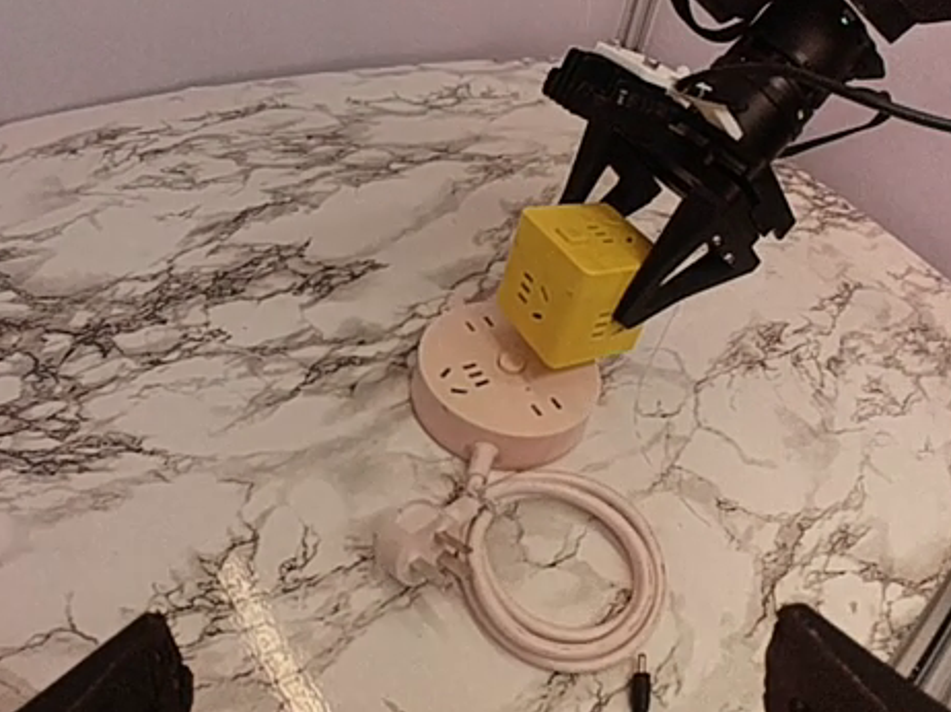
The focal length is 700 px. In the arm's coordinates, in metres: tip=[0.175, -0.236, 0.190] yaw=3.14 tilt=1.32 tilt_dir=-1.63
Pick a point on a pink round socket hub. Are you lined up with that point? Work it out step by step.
Pink round socket hub: pixel (480, 387)
Where the gripper would land if lowered vertically: below the image
Gap right in the image ~ 0.037 m
Gap up in the image ~ 0.205 m
Image right, in the arm's axes = (cos(yaw), sin(yaw)) = (cos(3.14), sin(3.14)) = (-1.000, 0.002)
Image up, in the arm's axes = (-sin(yaw), cos(yaw)) = (-0.002, -1.000)
Move = gap right * image right + gap up * image up = 0.037 * (-1.000, 0.002) + 0.205 * (-0.002, -1.000) = (-0.037, -0.205) m
New position = tip + move = (0.175, -0.236) + (-0.037, -0.205) = (0.138, -0.441) m
Length of the move = sqrt((-0.037)**2 + (-0.205)**2) = 0.208 m
Lined up (within 0.02 m)? 0.208 >= 0.02, so no
